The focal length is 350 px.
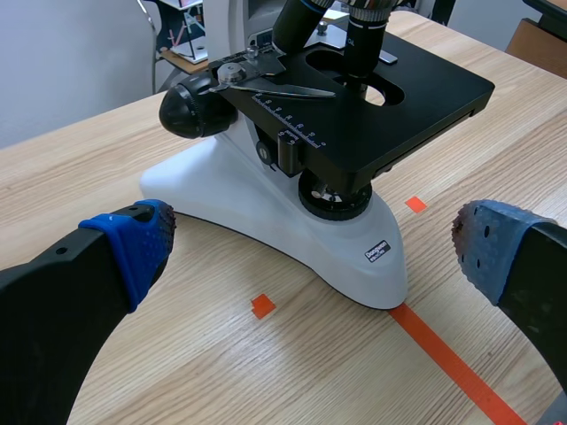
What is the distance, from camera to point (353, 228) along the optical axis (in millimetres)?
299

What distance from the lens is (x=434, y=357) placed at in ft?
0.984

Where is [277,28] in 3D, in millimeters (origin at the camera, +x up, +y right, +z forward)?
(129, -6, 234)

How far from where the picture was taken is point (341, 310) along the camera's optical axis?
12.81 inches

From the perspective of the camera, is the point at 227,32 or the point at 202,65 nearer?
the point at 227,32

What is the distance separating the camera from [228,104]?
0.925 feet

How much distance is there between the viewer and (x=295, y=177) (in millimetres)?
318

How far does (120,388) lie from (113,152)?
303mm

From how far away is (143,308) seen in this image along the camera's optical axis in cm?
32.4

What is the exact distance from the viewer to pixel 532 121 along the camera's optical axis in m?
0.515

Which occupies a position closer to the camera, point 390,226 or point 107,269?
point 107,269

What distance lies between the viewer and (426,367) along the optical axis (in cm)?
29.5

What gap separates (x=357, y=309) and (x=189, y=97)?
0.773 feet

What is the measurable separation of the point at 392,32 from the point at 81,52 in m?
1.022

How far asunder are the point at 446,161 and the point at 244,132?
288 mm

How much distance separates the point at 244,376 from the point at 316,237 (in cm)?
13.1

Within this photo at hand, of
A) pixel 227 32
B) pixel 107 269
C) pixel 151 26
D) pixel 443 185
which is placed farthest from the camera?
pixel 151 26

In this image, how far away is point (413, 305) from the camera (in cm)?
33.0

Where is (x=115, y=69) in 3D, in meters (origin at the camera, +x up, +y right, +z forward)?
(0.571, -0.653, 1.318)

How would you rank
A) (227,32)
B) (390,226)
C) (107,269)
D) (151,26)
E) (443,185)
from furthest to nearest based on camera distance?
(151,26)
(443,185)
(390,226)
(227,32)
(107,269)

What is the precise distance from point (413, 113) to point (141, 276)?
0.576ft

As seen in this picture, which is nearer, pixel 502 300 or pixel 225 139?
pixel 502 300

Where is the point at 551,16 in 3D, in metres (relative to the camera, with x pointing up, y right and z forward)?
(0.476, 0.622, 0.812)
